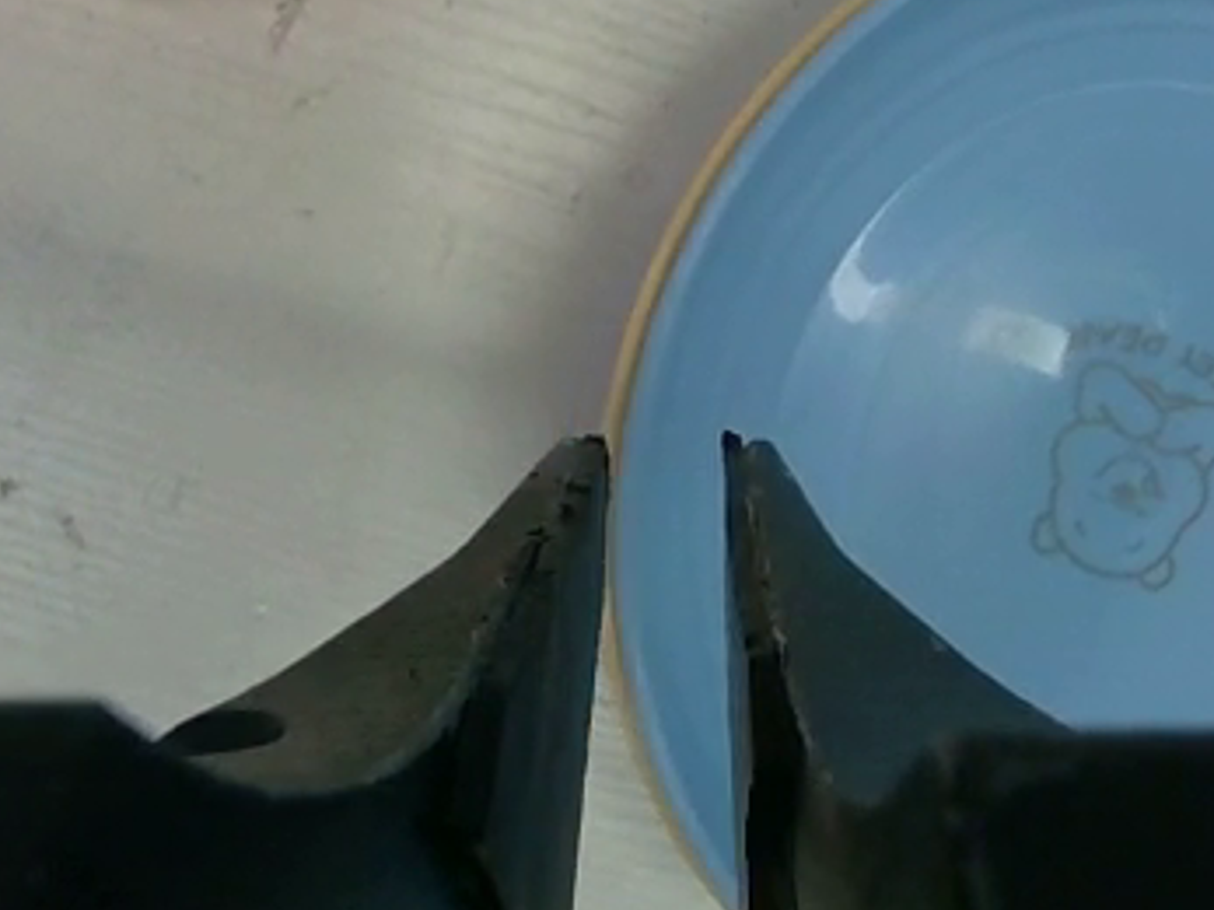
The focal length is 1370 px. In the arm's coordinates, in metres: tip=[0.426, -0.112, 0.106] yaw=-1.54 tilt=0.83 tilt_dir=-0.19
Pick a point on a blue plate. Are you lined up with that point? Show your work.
Blue plate: pixel (1184, 281)
Where the gripper would land if lowered straight down: (588, 476)
Gap right in the image ≈ 0.107 m
Gap up in the image ≈ 0.027 m
Image right, in the arm's axes = (cos(yaw), sin(yaw)) = (cos(-1.54), sin(-1.54)) = (0.031, -1.000)
Image up, in the arm's axes = (-sin(yaw), cos(yaw)) = (1.000, 0.031)
Move = gap right × image right + gap up × image up = 0.107 × (0.031, -1.000) + 0.027 × (1.000, 0.031) = (0.030, -0.106) m
Goal = tip + move = (0.426, -0.112) + (0.030, -0.106) = (0.456, -0.218) m
Length of the move = √(0.030² + (-0.106)²) = 0.110 m
Lined up (within 0.02 m)? 0.110 ≥ 0.02, so no
